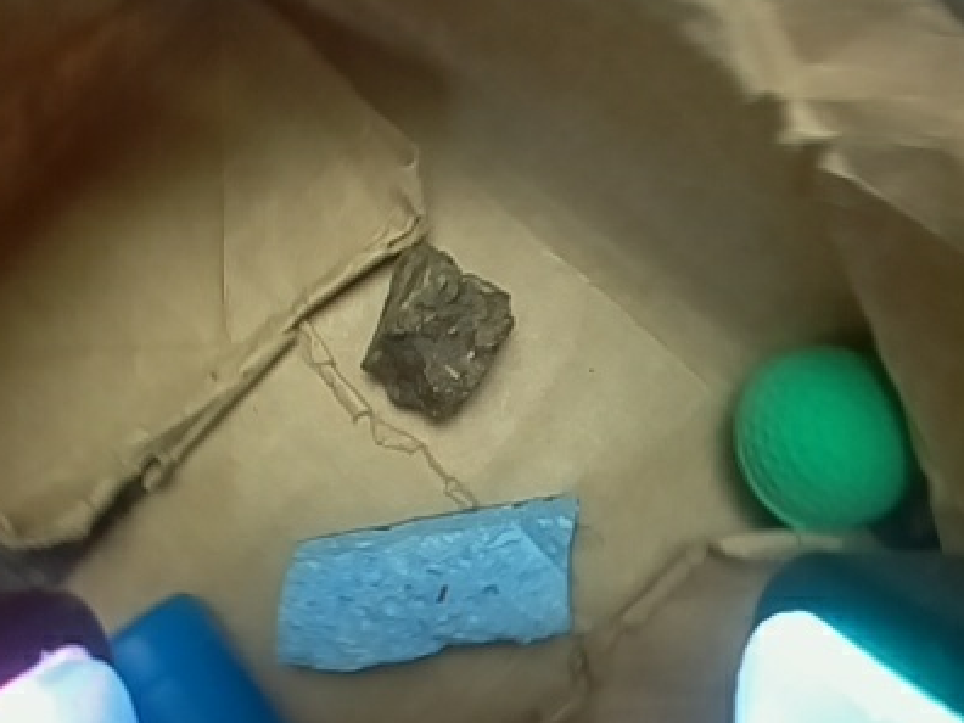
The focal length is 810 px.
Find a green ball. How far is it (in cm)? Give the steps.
Pixel: (824, 439)
Edges: (802, 348), (839, 534)
Span in the image = √((839 - 802)² + (534 - 348)²) = 190 px
Physical span ≈ 4.1 cm
Distance from the camera = focal length · physical span / span in the image = 810 · 4.1 / 190 = 17.5 cm
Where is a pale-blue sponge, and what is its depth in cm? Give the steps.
Pixel: (429, 585)
Edges: (279, 613), (568, 565)
Span in the image = √((568 - 279)² + (613 - 565)²) = 293 px
Physical span ≈ 6.4 cm
Distance from the camera = focal length · physical span / span in the image = 810 · 6.4 / 293 = 17.7 cm
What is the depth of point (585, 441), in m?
0.20
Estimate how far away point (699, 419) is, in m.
0.20
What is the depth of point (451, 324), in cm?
18.0
